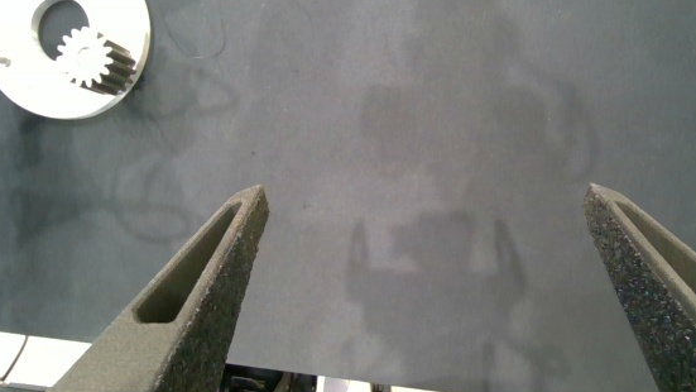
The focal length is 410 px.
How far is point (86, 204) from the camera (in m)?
0.328
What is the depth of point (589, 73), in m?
0.296
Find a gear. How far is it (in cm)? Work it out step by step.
Location: (96, 63)
Opposite edges: (82, 87), (108, 41)
Size in the image = sqrt((108 - 82)^2 + (87 - 41)^2) = 53 px
Actual size: about 3.9 cm
Distance from the camera = focal length * actual size / size in the image = 410 * 3.9 / 53 = 30.2 cm
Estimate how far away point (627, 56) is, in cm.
29.4
